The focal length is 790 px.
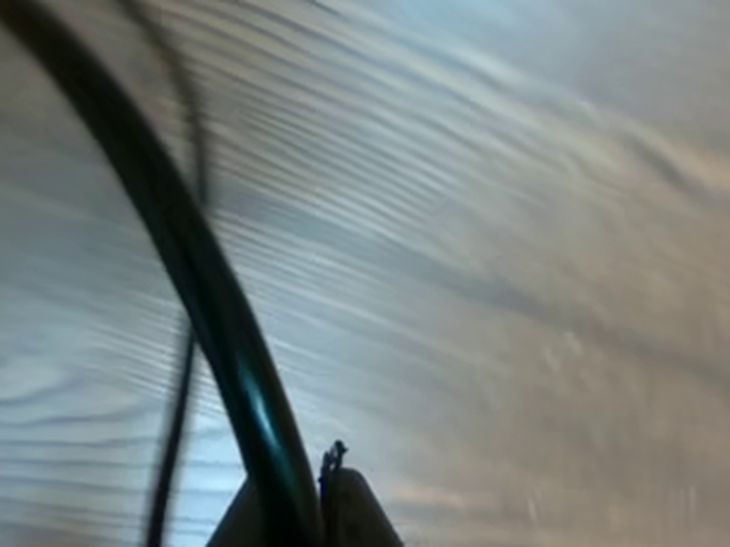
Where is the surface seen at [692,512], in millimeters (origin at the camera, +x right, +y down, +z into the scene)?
(139, 101, 347)

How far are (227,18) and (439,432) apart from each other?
17.8 centimetres

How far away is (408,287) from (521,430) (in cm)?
8.0

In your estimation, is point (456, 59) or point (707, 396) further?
point (707, 396)

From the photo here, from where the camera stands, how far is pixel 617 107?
0.271 meters

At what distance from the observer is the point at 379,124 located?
0.264m

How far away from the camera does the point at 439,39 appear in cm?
25.5

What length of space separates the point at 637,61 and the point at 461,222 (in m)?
0.080

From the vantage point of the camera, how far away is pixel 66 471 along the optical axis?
306mm

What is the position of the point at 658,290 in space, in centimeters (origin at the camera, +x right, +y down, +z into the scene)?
(11.0, 0.6, 30.2)

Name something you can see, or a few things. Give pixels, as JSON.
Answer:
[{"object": "separate black cable", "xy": [66, 59]}]

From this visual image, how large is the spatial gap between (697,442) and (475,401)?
0.317ft

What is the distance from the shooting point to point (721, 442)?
1.096 feet

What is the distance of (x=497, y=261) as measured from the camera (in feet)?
0.951

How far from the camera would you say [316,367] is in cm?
29.9

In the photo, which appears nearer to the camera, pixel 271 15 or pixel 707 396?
pixel 271 15

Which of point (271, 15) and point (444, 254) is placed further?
point (444, 254)

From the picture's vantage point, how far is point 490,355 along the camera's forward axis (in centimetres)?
30.5
